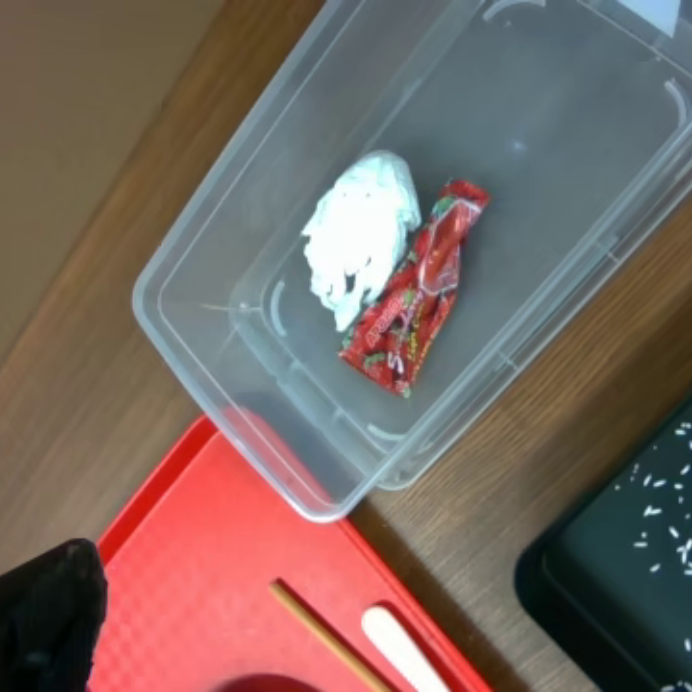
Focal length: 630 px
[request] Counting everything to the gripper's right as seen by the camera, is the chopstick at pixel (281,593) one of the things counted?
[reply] no
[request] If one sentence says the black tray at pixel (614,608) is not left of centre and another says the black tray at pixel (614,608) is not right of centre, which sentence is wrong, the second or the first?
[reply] the second
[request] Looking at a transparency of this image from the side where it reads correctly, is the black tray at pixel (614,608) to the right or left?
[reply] right
